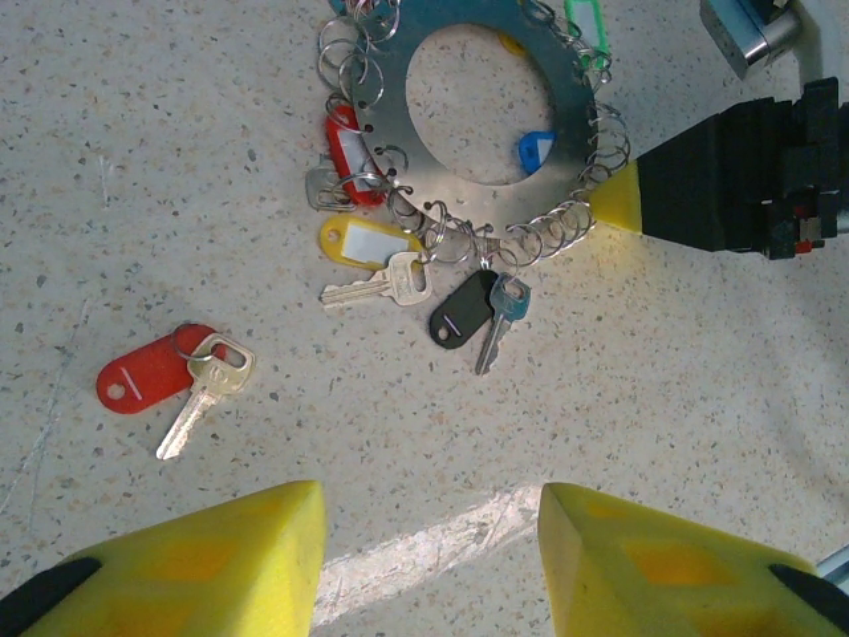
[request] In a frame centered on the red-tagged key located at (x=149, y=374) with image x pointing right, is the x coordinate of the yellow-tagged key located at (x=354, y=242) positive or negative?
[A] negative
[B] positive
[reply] B
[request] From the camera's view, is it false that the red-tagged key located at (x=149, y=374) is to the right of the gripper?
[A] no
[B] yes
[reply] B
